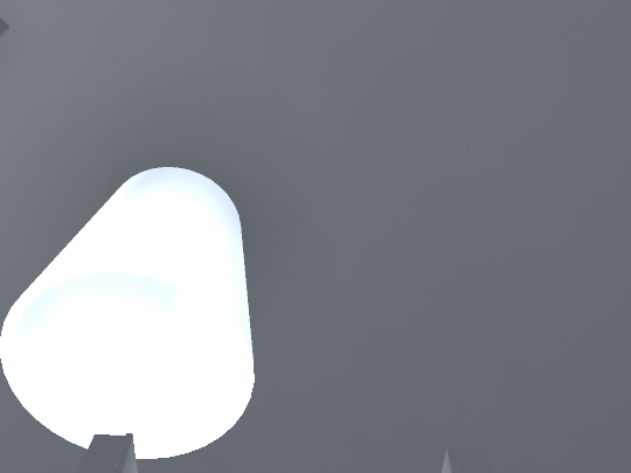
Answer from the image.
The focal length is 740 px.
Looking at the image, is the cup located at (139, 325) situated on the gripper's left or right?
Left
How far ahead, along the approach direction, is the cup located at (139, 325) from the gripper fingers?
Roughly 10.2 centimeters
